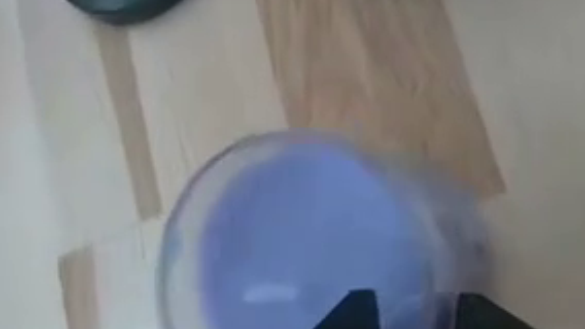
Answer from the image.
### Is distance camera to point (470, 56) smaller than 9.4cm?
no

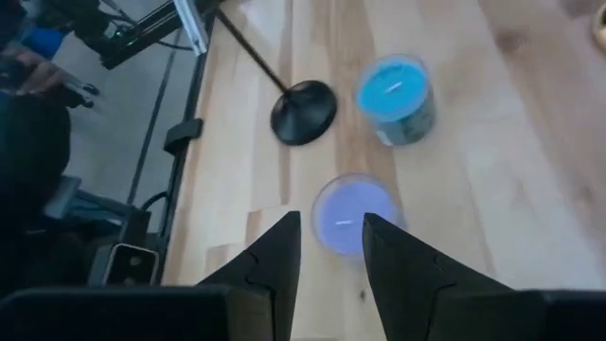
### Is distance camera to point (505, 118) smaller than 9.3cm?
no

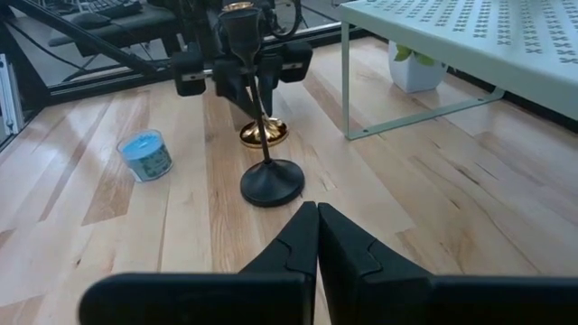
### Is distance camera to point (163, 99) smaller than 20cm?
no

